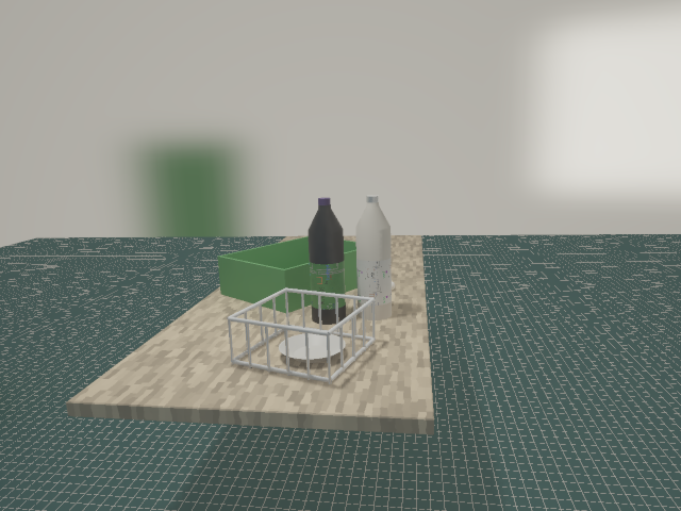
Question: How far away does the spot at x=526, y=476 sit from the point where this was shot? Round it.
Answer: roughly 5 feet

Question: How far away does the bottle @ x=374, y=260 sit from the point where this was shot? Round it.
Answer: roughly 4 feet

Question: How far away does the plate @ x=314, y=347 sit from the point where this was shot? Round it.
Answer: roughly 4 feet

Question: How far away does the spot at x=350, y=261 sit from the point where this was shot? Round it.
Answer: roughly 5 feet

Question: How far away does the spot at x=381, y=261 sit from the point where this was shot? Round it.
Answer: roughly 4 feet

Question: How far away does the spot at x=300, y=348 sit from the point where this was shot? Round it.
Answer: roughly 4 feet

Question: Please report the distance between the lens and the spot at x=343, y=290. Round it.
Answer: roughly 4 feet

